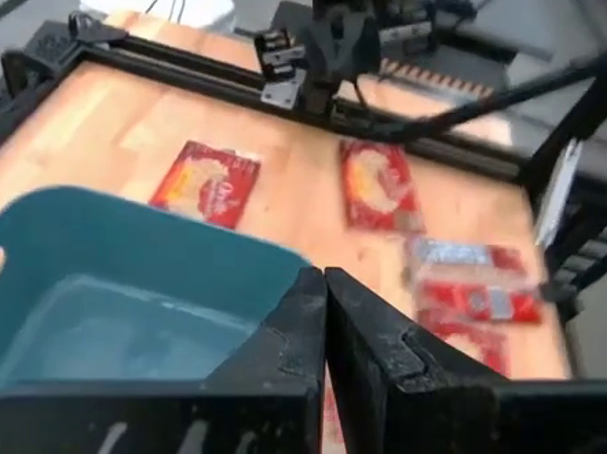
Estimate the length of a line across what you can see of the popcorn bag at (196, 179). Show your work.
True size ≈ 10.5 cm
Opposite edges: (168, 171), (247, 195)
Size in pixels = √((247 − 168)² + (195 − 171)²) = 83 px
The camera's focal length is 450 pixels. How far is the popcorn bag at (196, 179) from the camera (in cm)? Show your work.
Depth = focal length × true size / size in pixels = 450 × 10.5 / 83 = 56.9 cm
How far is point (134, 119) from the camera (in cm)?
62.0
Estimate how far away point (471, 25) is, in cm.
90.2
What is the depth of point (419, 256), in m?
0.552
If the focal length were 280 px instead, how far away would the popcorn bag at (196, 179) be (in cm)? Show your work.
Depth = focal length × true size / size in pixels = 280 × 10.5 / 83 = 35.4 cm
